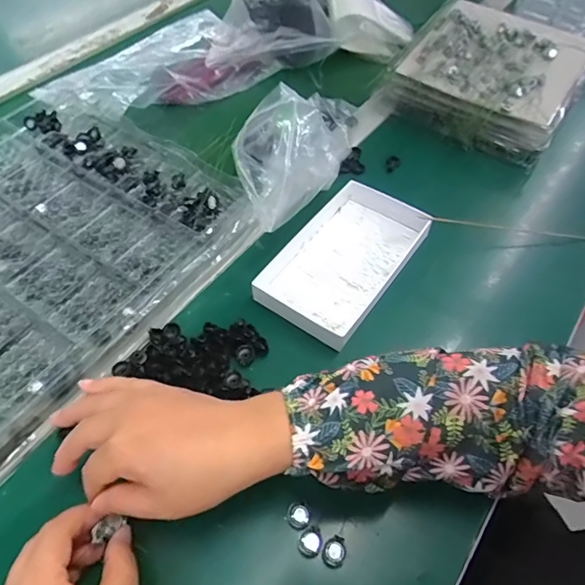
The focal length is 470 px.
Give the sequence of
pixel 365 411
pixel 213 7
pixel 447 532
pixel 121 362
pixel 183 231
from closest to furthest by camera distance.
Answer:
pixel 365 411
pixel 447 532
pixel 121 362
pixel 183 231
pixel 213 7

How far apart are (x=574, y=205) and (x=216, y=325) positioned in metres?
0.544

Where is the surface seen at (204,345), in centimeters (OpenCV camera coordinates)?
(-7.6, 4.6, 40.9)

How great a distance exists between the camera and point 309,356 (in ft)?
1.380

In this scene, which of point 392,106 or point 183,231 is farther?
point 392,106

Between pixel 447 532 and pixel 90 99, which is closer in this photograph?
pixel 447 532

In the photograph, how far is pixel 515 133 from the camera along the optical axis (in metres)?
0.567

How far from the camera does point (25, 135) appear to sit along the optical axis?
0.529m

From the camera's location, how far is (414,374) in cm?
31.3

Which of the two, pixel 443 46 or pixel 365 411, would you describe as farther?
pixel 443 46

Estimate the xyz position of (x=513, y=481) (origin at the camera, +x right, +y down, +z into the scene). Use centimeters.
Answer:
(14.6, 12.5, 31.2)

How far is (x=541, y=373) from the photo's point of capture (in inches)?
11.94

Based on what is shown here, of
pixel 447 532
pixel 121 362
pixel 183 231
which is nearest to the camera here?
pixel 447 532

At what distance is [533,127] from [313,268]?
32.0 cm

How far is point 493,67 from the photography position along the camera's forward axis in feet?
1.964

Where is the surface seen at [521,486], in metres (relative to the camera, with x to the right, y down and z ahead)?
(0.150, 0.127, 0.310)

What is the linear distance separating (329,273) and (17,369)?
279 mm

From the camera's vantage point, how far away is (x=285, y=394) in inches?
11.93

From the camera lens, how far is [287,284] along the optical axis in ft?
1.490

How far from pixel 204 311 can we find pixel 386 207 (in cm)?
22.4

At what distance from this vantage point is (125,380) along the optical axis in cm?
32.2

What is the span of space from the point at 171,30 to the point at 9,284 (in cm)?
52.8

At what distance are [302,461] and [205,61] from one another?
0.590 metres
